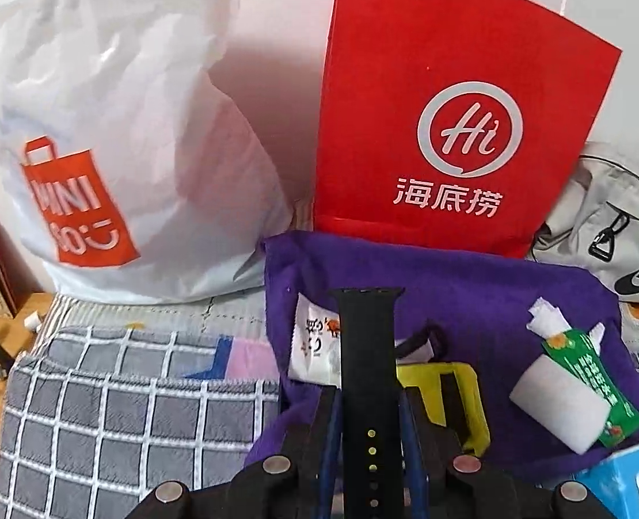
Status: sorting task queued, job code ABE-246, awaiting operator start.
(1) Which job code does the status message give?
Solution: The job code is ABE-246.
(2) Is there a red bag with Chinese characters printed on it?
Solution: Yes, there is.
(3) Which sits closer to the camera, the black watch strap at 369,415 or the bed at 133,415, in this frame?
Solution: the black watch strap
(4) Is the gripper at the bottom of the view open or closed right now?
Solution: I can't tell for certain, because the tips of its jaws aren't clearly visible.
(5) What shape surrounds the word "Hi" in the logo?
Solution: The word is surrounded by a round, circular ring.
